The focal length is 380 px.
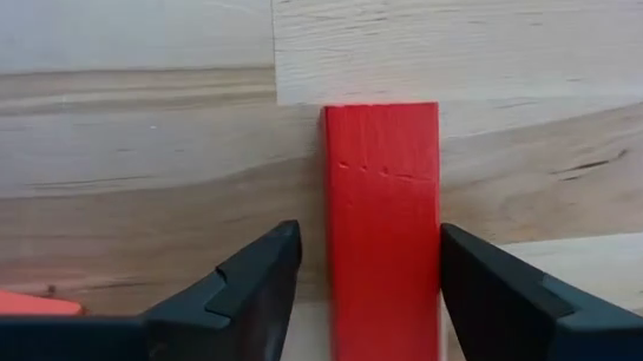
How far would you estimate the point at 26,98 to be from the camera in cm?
9.9

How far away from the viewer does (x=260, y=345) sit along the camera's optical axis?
69mm

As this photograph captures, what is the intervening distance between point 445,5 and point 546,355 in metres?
0.088

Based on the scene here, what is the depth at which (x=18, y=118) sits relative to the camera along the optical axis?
99 mm

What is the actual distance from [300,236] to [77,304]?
6.2cm

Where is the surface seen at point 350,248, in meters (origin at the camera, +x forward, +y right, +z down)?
(0.095, 0.007, 0.017)

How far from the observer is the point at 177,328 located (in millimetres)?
38

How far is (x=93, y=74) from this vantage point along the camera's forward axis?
3.90 inches

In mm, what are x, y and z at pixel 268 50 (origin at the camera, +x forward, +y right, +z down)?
(101, -14, -35)

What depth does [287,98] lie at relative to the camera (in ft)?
0.338

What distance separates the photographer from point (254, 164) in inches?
4.11

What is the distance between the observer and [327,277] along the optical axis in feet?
0.358

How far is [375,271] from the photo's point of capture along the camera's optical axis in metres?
0.096

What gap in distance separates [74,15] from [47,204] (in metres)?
0.049

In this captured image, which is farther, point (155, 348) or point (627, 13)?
point (627, 13)

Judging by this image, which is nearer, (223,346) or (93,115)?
(223,346)

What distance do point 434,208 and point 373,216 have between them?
0.016m

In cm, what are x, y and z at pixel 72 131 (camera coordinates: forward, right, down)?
(10.0, -6.4, -1.3)

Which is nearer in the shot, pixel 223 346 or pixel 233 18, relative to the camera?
pixel 223 346

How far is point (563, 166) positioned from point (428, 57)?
53mm

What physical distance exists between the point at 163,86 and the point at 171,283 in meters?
0.053
